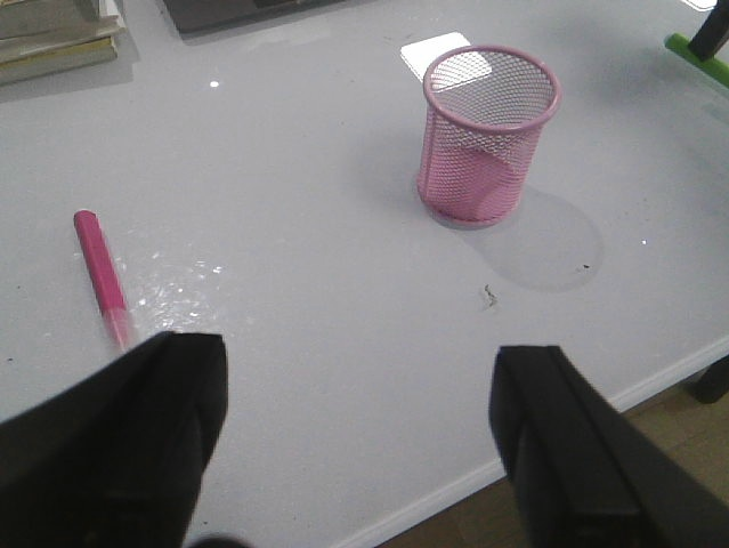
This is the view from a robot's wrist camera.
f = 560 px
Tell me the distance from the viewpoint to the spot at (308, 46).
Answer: About 548 mm
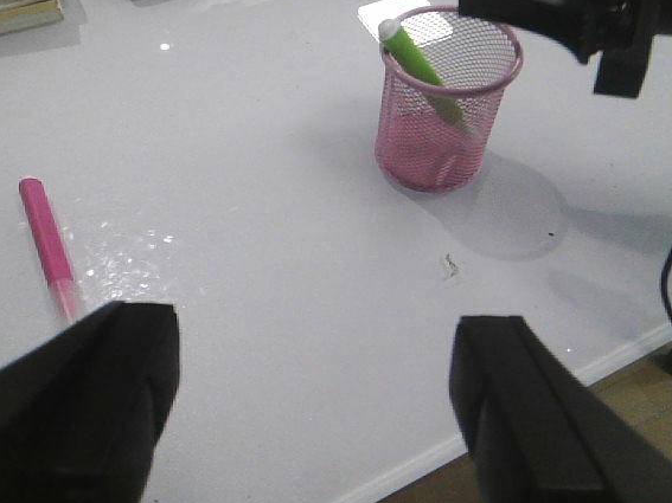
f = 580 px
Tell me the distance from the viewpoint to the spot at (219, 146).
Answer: About 444 mm
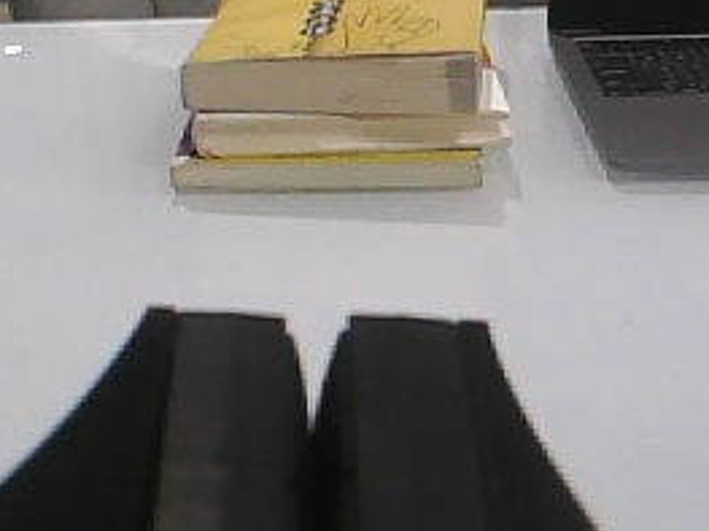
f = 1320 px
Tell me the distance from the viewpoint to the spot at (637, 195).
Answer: About 631 mm
